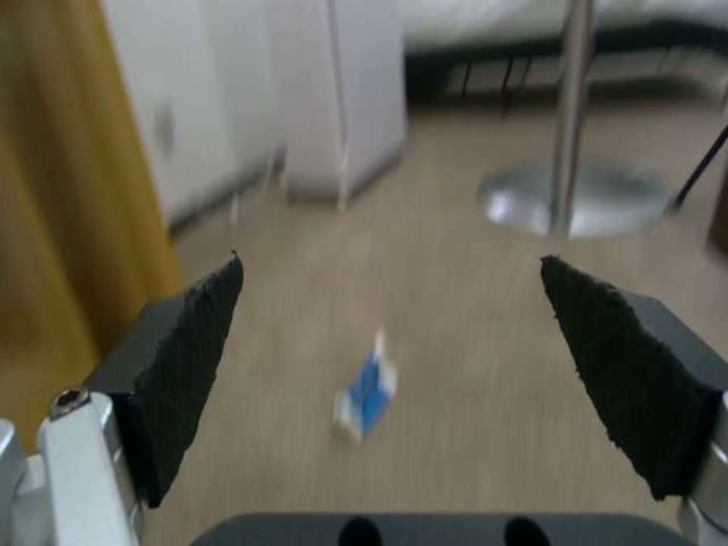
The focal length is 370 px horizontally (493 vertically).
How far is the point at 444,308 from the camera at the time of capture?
0.79 meters

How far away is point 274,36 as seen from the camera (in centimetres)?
114.6

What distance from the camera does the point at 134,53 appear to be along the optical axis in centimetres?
113.3

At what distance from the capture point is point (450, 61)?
1.94 meters

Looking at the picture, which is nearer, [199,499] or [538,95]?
[199,499]

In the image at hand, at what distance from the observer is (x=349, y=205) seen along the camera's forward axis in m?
1.28

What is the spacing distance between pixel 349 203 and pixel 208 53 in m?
0.68

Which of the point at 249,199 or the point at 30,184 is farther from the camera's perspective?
the point at 249,199

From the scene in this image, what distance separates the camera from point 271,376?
0.71 metres

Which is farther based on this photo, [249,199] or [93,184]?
[249,199]

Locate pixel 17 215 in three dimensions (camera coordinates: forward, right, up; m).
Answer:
(0.547, -0.523, 0.058)

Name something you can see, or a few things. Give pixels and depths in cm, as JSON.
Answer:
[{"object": "packet", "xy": [369, 388], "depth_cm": 61.4}]

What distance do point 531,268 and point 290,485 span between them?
644mm

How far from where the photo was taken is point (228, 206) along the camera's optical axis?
1418 mm

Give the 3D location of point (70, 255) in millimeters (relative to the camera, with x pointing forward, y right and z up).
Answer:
(636, -516, 16)

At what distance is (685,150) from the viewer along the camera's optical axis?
1.28 metres

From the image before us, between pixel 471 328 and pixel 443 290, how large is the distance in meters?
0.12

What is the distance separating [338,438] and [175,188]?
1.03 m
